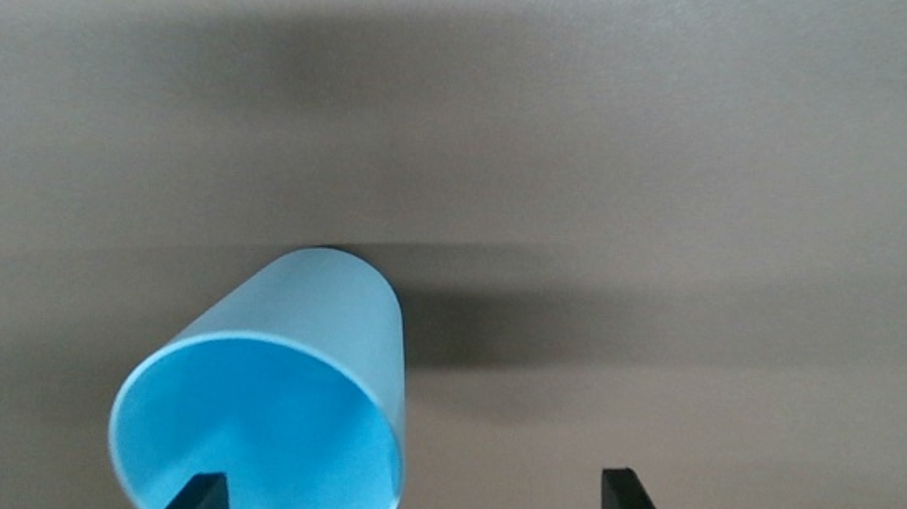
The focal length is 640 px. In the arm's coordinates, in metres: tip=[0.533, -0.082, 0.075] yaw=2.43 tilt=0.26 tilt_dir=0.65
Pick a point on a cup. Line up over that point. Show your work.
Cup: at (297, 437)
Spot straight below the gripper: (439, 328)
Error right in the picture ≈ -0.048 m
Error up in the picture ≈ -0.026 m
Picture right, in the arm's axes = (cos(yaw), sin(yaw)) = (cos(2.43), sin(2.43)) = (-0.757, 0.653)
Picture up, in the arm's axes = (-sin(yaw), cos(yaw)) = (-0.653, -0.757)
Move = error right * picture right + error up * picture up = -0.048 * (-0.757, 0.653) + (-0.026) * (-0.653, -0.757) = (0.053, -0.012) m
New position = tip + move = (0.533, -0.082) + (0.053, -0.012) = (0.586, -0.094) m
Length of the move = sqrt(0.053^2 + (-0.012)^2) = 0.054 m
Lined up before moving (within 0.02 m)? 0.054 >= 0.02, so no
